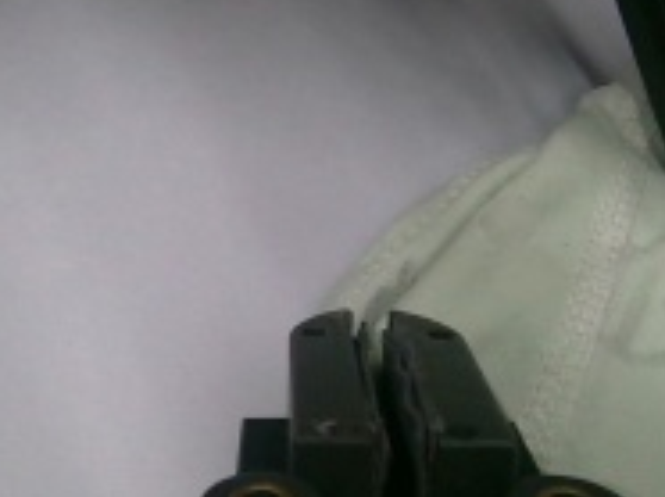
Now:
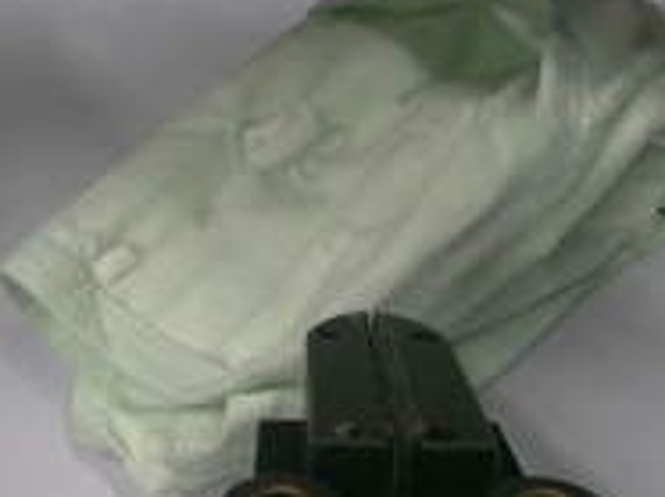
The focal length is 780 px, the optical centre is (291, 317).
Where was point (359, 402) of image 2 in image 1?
on the gripper
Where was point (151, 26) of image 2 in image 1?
out of view
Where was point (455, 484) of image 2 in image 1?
on the gripper
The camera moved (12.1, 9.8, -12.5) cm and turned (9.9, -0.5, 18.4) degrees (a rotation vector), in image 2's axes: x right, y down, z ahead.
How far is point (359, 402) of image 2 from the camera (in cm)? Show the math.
In image 1: it moves with the camera, so can't triangulate
Depth by eye ≈ 8.0 cm
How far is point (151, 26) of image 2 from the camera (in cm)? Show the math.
In image 1: out of view, so can't triangulate
Depth by eye ≈ 23.3 cm
